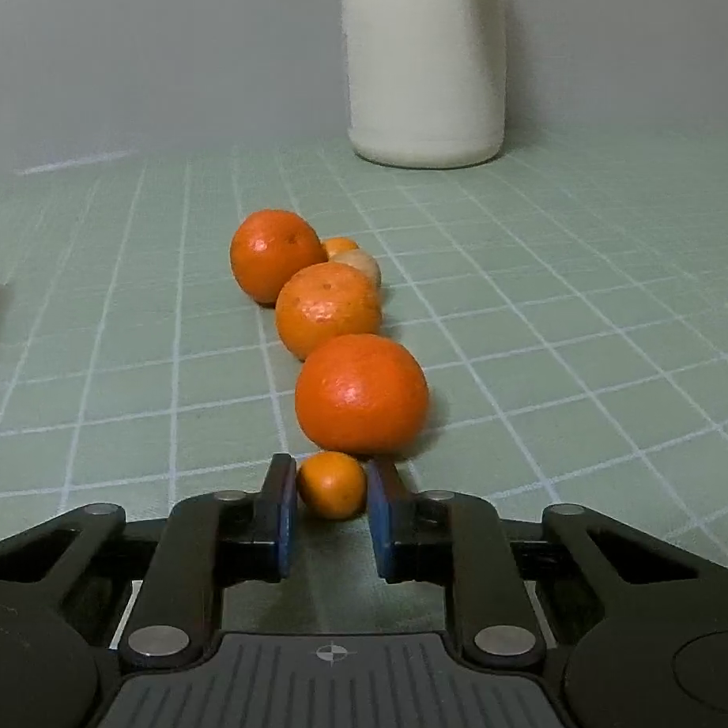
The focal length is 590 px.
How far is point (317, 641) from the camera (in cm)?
6.2
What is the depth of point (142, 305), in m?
0.290
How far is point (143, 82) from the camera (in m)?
0.497
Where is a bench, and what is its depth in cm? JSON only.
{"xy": [609, 288], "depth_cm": 27.7}
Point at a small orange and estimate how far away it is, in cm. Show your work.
Pixel: (330, 484)
Endpoints: (332, 451), (332, 520)
Apparent size = 520 - 451 = 69 px
True size: about 1.9 cm
Depth = focal length * true size / apparent size = 590 * 1.9 / 69 = 16.2 cm
